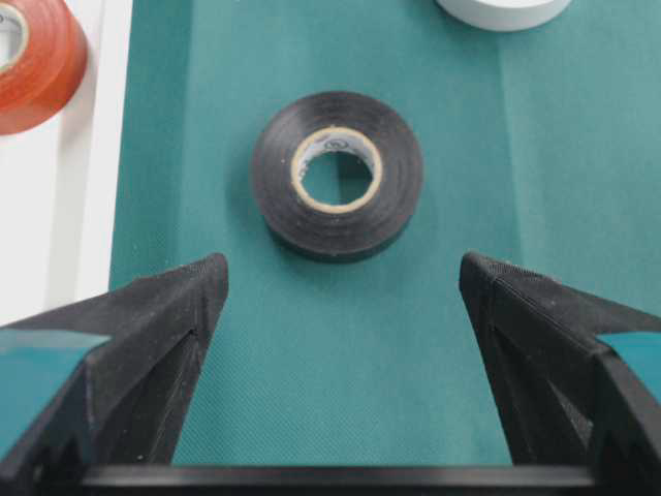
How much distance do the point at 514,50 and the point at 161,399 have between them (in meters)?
0.235

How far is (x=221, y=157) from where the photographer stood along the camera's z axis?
0.286 meters

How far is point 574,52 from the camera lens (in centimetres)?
29.6

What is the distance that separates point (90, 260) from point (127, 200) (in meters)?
0.055

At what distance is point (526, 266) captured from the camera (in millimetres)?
270

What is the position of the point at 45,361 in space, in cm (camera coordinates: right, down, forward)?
(-4.0, 1.7, 9.6)

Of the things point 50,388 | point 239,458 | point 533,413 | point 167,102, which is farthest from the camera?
point 167,102

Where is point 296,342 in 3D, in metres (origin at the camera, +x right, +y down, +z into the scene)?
(-0.009, 0.039, 0.264)

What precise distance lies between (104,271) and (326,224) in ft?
0.278

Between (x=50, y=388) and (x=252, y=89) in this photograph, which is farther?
(x=252, y=89)

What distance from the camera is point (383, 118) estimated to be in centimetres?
26.9

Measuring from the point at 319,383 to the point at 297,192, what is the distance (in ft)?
0.250

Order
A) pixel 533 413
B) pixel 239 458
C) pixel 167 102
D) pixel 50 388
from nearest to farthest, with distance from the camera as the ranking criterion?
pixel 50 388 < pixel 533 413 < pixel 239 458 < pixel 167 102

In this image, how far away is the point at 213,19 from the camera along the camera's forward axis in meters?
0.305

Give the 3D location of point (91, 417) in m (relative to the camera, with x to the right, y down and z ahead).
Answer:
(-0.036, 0.027, 0.102)

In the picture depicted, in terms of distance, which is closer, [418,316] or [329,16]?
[418,316]

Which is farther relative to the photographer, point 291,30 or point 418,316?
point 291,30

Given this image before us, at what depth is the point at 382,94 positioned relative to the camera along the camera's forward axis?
0.961ft

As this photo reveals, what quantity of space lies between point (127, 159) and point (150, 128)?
1.7 centimetres

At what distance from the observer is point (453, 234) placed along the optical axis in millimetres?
275

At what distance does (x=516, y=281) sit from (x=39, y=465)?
90 mm

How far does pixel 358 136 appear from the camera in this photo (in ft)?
0.877

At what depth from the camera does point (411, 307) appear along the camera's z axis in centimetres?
26.7
